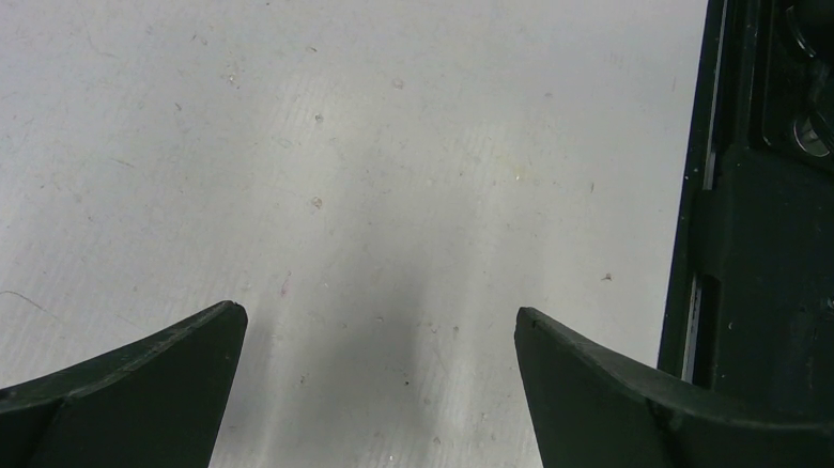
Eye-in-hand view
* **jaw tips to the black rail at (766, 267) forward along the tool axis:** 3.5 inches
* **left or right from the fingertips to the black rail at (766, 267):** Right
